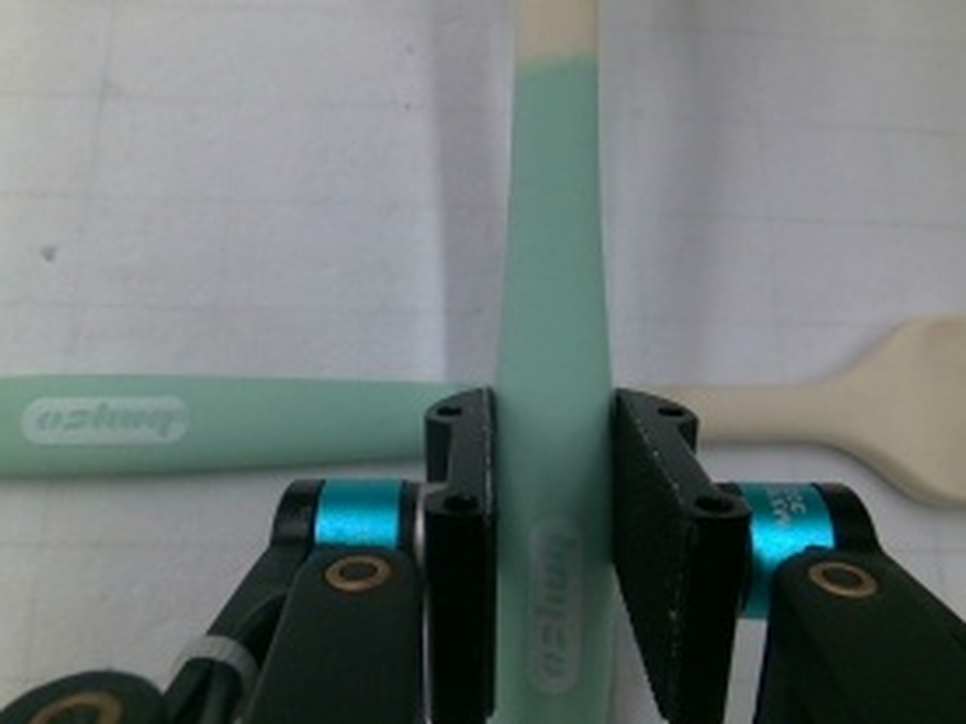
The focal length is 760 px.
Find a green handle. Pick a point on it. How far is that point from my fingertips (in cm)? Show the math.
Where the fingertips would meet: at (545, 469), depth ≈ 11.4 cm
Green handle: at (19, 428), depth ≈ 11.4 cm
Ahead = object depth - fingertip depth = 11.4 - 11.4 = 0.0 cm
Right of the fingertips ≈ -7.9 cm
Down from the fingertips ≈ -0.6 cm
Straight-line distance = sqrt(ahead^2 + right^2 + down^2) = sqrt(0.0^2 + (-7.9)^2 + (-0.6)^2) = 7.9 cm
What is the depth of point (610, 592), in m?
0.093
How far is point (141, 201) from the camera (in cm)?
12.9
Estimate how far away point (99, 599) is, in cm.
11.4
